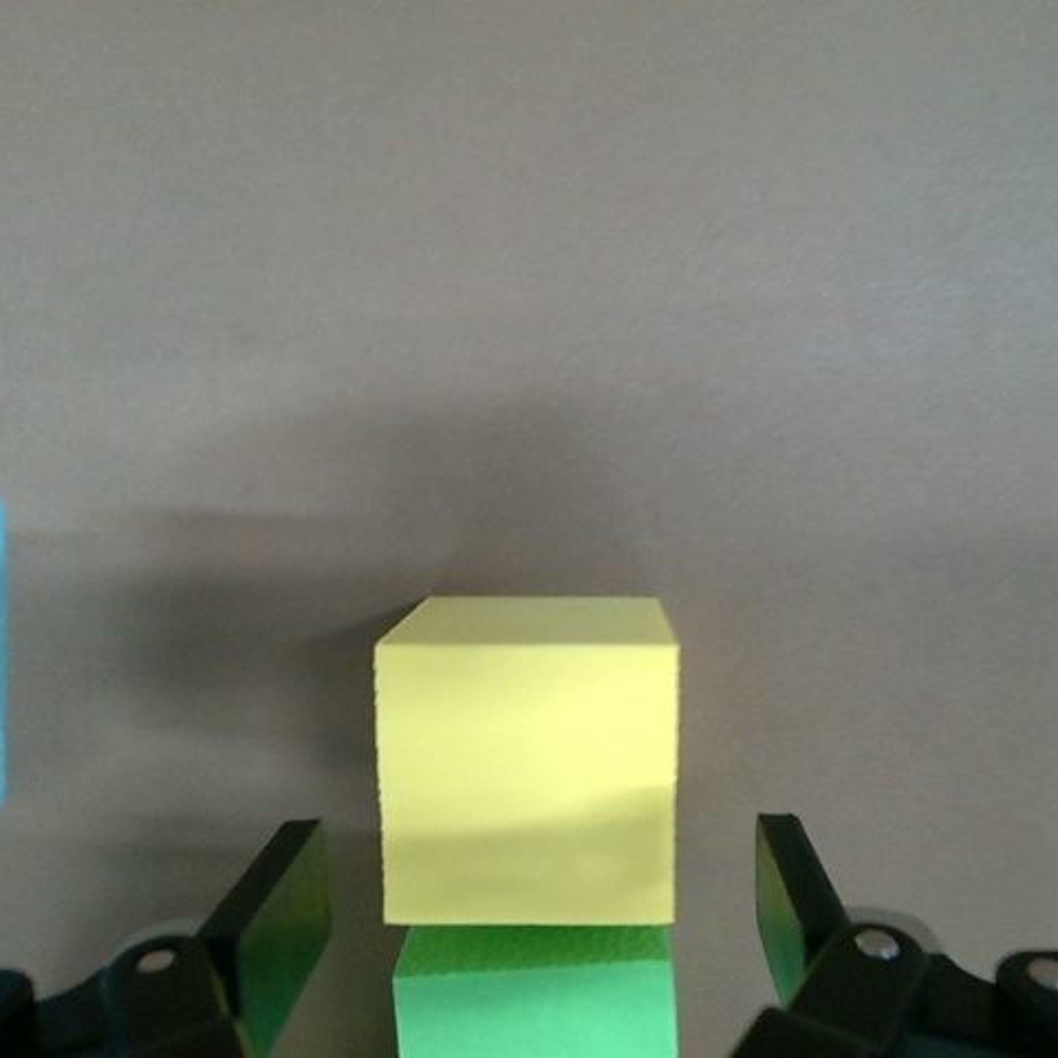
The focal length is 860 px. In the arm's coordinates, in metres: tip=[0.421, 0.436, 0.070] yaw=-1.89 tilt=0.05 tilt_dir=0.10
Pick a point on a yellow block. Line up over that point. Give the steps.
Yellow block: at (527, 750)
Where the gripper would land: (546, 815)
Error right in the picture ≈ -0.003 m
Error up in the picture ≈ 0.014 m
Picture right, in the arm's axes = (cos(yaw), sin(yaw)) = (cos(-1.89), sin(-1.89)) = (-0.314, -0.949)
Picture up, in the arm's axes = (-sin(yaw), cos(yaw)) = (0.949, -0.314)
Move = error right × picture right + error up × picture up = -0.003 × (-0.314, -0.949) + 0.014 × (0.949, -0.314) = (0.014, -0.002) m
Target = tip + move = (0.421, 0.436) + (0.014, -0.002) = (0.435, 0.434) m
Distance to move = √(0.014² + (-0.002)²) = 0.014 m
Lined up to begin with (within 0.02 m)? 0.014 < 0.02, so yes
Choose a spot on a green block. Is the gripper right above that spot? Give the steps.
Green block: at (541, 992)
Where the gripper would land: (546, 815)
Error right in the picture ≈ -0.002 m
Error up in the picture ≈ -0.041 m
Picture right, in the arm's axes = (cos(yaw), sin(yaw)) = (cos(-1.89), sin(-1.89)) = (-0.314, -0.949)
Picture up, in the arm's axes = (-sin(yaw), cos(yaw)) = (0.949, -0.314)
Move = error right × picture right + error up × picture up = -0.002 × (-0.314, -0.949) + (-0.041) × (0.949, -0.314) = (-0.038, 0.015) m
Target = tip + move = (0.421, 0.436) + (-0.038, 0.015) = (0.383, 0.451) m
Distance to move = √((-0.038)² + 0.015²) = 0.041 m
Lined up (within 0.02 m)? 0.041 ≥ 0.02, so no
